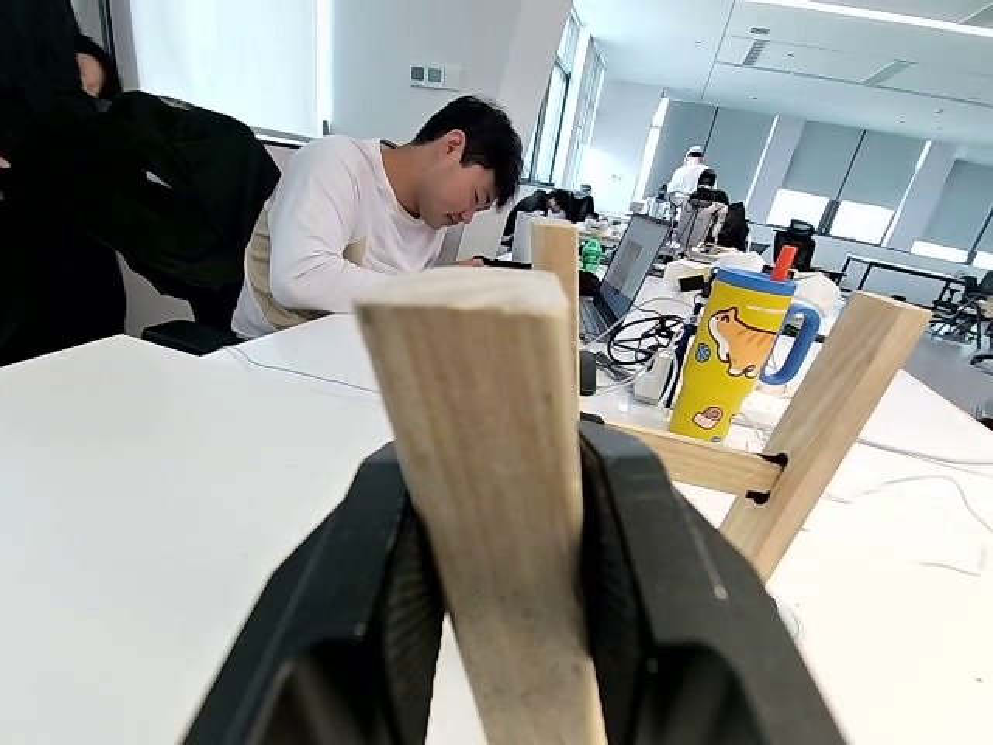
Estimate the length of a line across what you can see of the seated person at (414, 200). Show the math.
Real size ~ 54.4 cm
Edge pixels: (251, 249), (522, 169)
Size in pixels = sqrt((522 - 251)**2 + (249 - 169)**2) = 283 px
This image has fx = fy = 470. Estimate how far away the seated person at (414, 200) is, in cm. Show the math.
Depth = focal length * real size / size in pixels = 470 * 54.4 / 283 = 90.3 cm
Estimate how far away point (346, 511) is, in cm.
6.4
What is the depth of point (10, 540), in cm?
27.8
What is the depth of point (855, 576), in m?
0.379
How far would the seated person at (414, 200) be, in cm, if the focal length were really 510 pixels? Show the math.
Depth = focal length * real size / size in pixels = 510 * 54.4 / 283 = 98.0 cm
